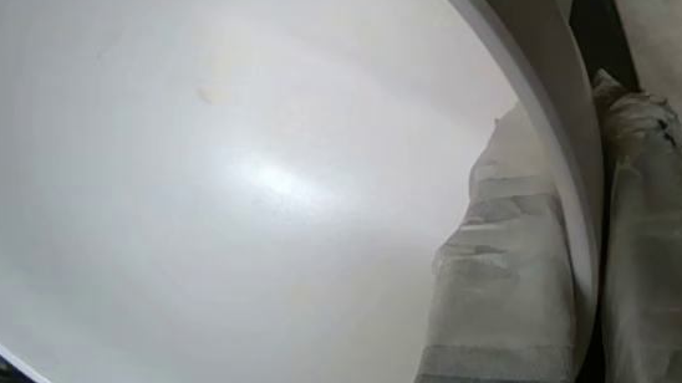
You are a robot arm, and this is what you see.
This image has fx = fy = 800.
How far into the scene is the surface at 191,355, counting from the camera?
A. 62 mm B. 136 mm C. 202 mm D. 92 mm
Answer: C
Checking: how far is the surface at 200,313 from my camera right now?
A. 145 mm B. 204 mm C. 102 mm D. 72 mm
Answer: B
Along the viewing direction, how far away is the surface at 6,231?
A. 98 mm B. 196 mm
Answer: B
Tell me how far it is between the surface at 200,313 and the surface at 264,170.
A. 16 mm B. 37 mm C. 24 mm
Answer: B
